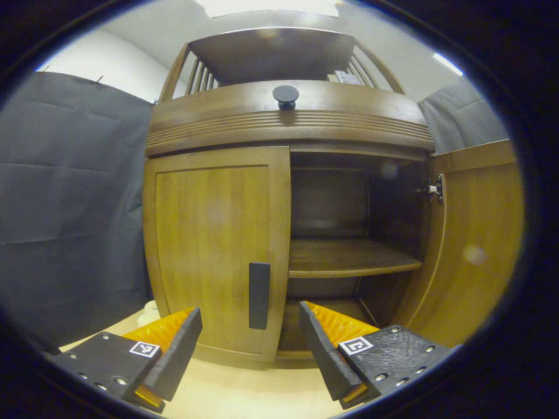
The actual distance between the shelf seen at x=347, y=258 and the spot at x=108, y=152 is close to 143.5 cm.
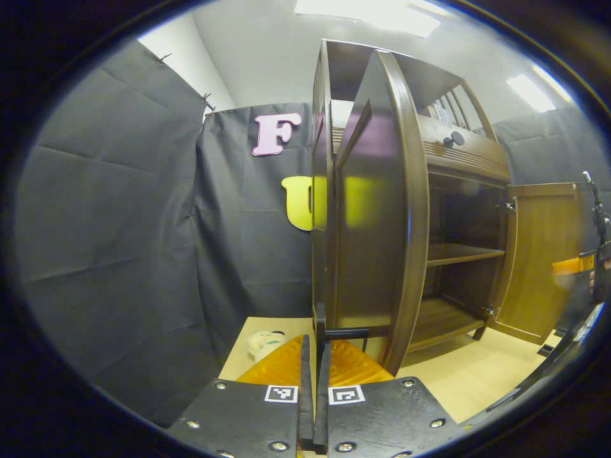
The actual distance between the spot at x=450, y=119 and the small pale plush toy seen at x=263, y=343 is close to 127.7 cm.
